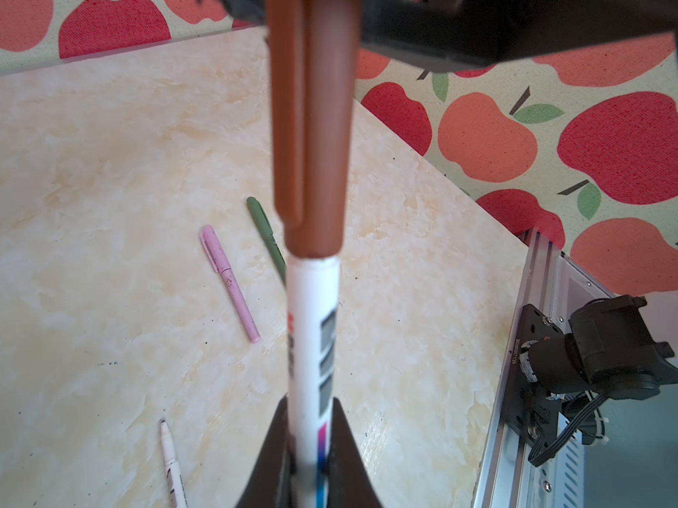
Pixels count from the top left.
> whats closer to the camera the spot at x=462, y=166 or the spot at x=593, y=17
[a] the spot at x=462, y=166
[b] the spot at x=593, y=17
b
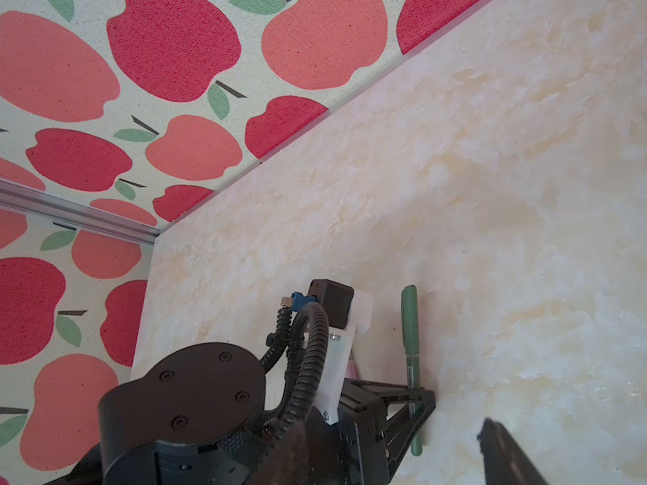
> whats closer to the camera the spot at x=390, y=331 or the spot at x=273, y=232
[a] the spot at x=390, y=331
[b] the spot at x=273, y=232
a
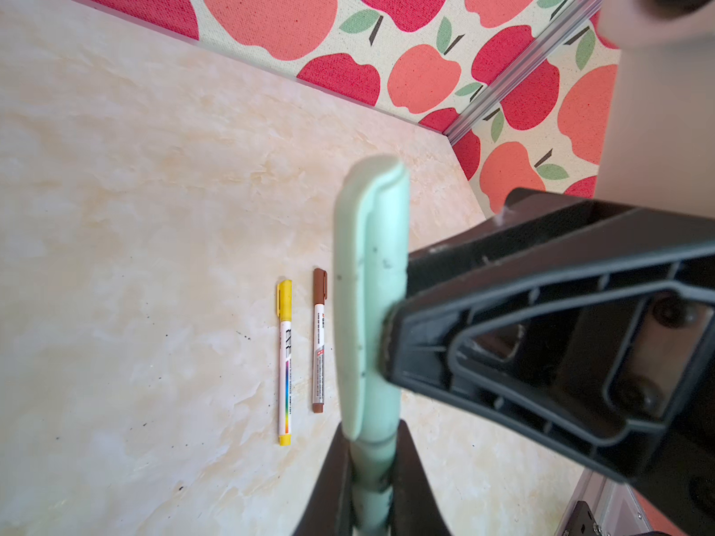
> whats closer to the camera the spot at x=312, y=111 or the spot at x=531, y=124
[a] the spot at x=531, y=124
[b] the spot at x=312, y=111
b
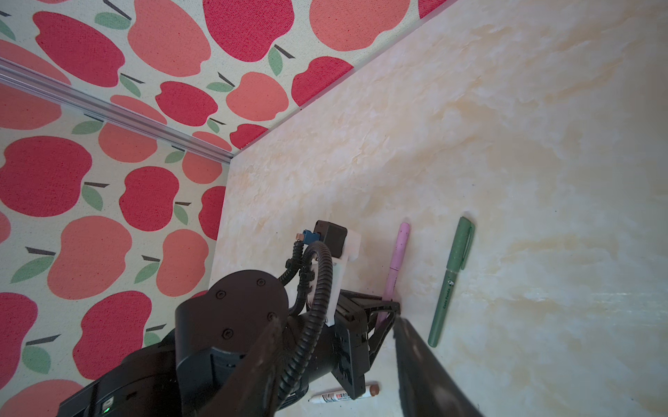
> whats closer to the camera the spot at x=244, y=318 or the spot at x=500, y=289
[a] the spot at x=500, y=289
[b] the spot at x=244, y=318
b
